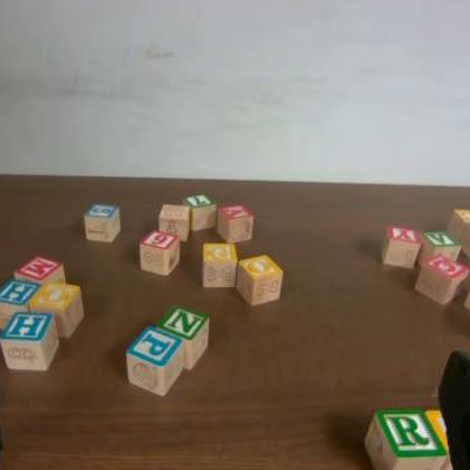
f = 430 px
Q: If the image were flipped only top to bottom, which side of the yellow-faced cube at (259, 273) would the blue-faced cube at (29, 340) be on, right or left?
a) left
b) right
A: a)
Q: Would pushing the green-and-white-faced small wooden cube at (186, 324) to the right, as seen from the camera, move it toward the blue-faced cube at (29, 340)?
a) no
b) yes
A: a)
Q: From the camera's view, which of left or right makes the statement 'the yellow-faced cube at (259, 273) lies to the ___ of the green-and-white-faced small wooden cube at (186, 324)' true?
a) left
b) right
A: b)
